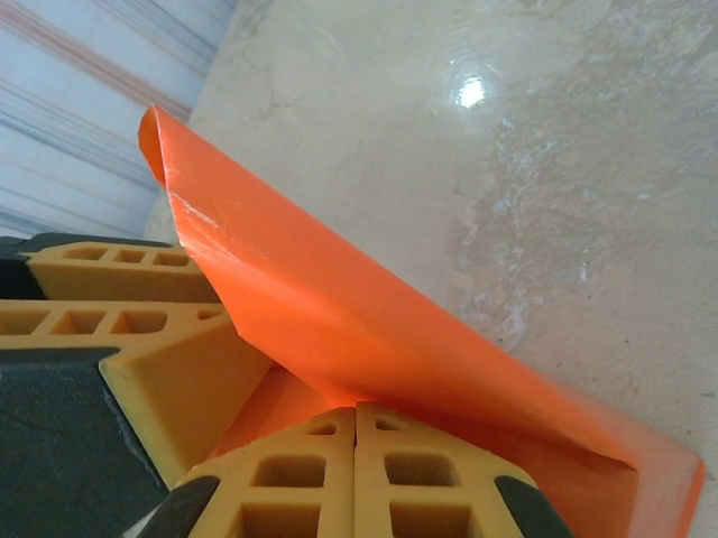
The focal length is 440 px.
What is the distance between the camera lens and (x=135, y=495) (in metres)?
0.090

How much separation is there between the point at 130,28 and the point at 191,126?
0.149 meters

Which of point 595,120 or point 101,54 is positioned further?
point 101,54

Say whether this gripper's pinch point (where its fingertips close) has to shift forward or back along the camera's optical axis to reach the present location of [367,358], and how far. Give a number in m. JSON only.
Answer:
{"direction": "back", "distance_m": 0.019}

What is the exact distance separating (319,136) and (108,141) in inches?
14.33

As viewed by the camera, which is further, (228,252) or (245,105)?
(245,105)

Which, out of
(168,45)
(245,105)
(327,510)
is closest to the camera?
(327,510)

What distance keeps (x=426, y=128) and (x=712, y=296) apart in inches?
8.07

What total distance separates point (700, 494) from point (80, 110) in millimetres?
701

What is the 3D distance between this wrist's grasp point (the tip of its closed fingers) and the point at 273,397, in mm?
31

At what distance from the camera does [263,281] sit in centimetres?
6.7

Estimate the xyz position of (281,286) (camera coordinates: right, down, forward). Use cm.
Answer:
(-1.1, 0.3, 6.7)

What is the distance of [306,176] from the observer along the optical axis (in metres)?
0.403

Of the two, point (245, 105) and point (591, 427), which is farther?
point (245, 105)

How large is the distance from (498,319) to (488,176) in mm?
93

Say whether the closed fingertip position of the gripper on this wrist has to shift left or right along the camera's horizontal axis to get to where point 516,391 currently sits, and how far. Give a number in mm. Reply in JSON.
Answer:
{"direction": "right", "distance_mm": 26}

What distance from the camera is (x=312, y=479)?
7.3 cm

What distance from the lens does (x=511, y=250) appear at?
25.4 cm

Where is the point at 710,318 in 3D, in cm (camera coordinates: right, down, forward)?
(15.1, 2.2, 18.7)

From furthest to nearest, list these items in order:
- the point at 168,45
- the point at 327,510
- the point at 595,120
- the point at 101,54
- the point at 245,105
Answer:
the point at 168,45
the point at 101,54
the point at 245,105
the point at 595,120
the point at 327,510

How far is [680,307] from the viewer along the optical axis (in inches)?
7.64

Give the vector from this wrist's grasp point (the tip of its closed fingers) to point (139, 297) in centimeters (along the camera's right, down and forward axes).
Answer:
(-6.3, -2.5, 3.3)

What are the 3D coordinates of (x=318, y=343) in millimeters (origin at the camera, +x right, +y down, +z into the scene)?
(-7, 13, 75)

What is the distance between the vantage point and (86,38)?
0.563 meters

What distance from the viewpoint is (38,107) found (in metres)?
0.542

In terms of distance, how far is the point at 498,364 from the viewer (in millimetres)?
75

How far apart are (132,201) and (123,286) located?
1.908 ft
